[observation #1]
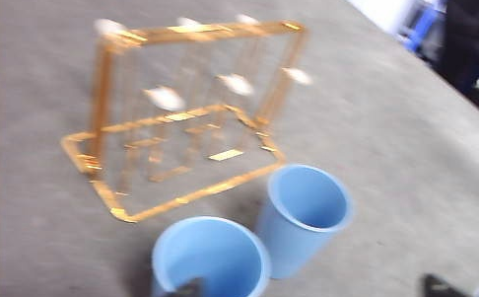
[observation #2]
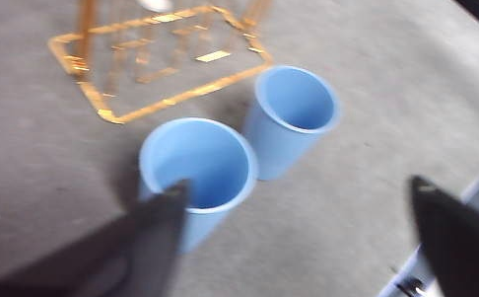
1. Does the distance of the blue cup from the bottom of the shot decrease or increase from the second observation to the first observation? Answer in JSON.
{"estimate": "decrease"}
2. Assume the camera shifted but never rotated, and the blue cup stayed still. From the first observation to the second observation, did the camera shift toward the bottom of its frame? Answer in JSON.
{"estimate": "yes"}
